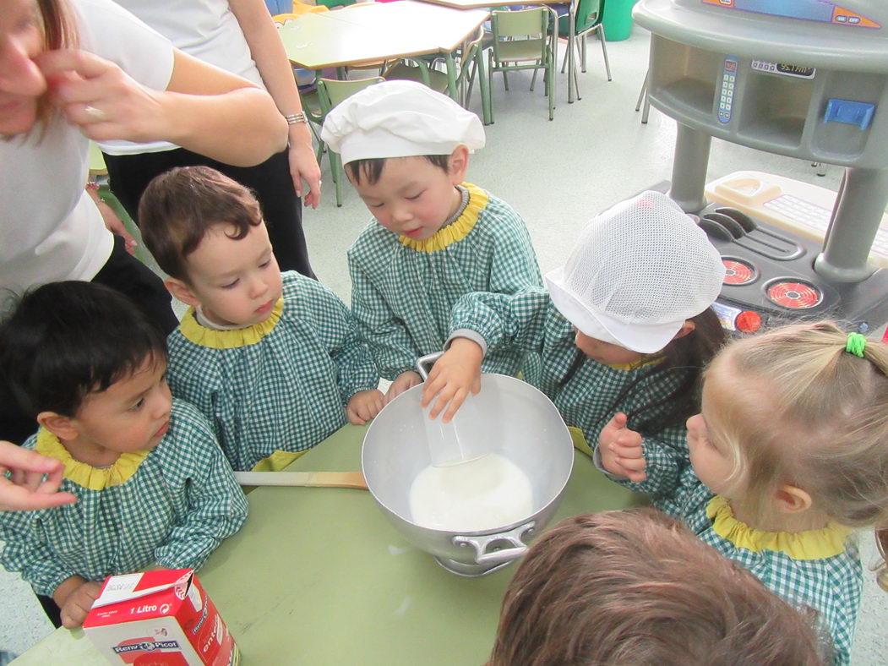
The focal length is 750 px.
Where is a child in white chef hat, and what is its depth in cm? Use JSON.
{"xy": [424, 227], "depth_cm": 104.1}
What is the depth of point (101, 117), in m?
0.75
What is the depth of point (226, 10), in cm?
124.2
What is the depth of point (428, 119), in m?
0.98
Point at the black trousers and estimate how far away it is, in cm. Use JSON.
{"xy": [250, 177], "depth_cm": 125.7}
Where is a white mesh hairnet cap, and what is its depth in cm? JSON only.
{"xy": [639, 275], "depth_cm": 77.7}
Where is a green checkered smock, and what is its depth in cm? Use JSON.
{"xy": [558, 361], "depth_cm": 98.9}
